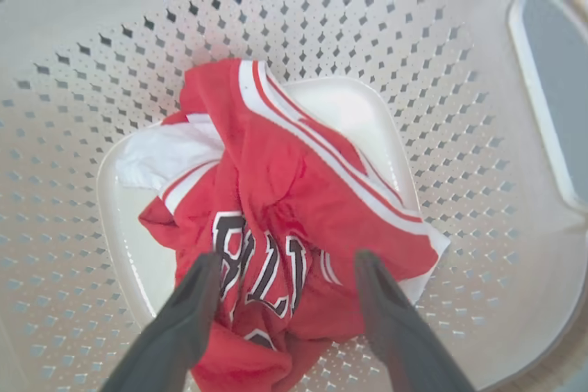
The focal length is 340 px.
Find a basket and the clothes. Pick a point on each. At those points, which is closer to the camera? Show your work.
Basket: at (477, 174), depth ≈ 20.2 cm
Clothes: at (282, 174), depth ≈ 17.1 cm
Depths: 17.1 < 20.2
Answer: clothes
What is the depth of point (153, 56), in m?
0.21
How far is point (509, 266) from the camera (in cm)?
18.4
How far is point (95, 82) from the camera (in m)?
0.21
